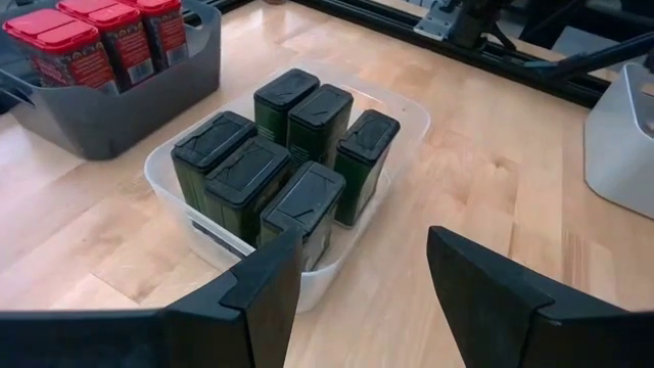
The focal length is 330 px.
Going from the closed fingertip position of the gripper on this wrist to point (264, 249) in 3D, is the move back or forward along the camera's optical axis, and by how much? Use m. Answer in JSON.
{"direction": "back", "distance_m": 0.022}

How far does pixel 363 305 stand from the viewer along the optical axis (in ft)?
0.81

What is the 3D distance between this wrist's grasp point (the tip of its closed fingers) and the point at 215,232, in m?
0.11

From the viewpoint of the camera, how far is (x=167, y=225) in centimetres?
26.8

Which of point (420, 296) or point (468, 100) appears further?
point (468, 100)

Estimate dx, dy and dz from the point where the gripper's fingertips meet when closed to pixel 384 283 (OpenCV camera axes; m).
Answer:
(0.033, 0.056, 0.151)

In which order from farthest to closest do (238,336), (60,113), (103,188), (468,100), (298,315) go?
(468,100) > (103,188) > (60,113) > (298,315) > (238,336)

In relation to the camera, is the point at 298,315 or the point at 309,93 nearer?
the point at 298,315

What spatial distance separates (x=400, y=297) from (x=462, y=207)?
124 mm

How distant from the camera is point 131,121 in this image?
301 mm

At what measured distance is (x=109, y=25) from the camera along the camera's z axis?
0.30m

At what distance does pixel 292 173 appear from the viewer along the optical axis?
9.10 inches

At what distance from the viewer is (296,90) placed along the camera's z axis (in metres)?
0.27

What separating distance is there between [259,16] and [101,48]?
30.6 cm

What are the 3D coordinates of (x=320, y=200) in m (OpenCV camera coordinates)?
(-0.005, 0.008, 0.195)

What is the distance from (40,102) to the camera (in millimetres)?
252

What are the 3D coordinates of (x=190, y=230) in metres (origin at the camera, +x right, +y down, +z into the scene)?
(-0.098, 0.030, 0.233)

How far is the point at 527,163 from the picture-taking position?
1.268 ft

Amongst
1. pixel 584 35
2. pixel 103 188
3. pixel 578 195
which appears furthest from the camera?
pixel 584 35

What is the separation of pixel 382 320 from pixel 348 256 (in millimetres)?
56

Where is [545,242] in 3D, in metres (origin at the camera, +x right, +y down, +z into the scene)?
(0.204, 0.052, 0.311)

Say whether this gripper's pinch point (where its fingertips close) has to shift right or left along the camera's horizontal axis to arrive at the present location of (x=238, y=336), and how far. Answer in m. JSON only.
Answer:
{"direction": "left", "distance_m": 0.027}

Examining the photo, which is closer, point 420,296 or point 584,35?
point 420,296

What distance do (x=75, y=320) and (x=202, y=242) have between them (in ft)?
0.70

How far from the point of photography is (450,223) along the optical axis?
0.31 meters

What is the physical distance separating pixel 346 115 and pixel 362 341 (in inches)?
6.84

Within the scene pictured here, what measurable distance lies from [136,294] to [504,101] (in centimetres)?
49.7
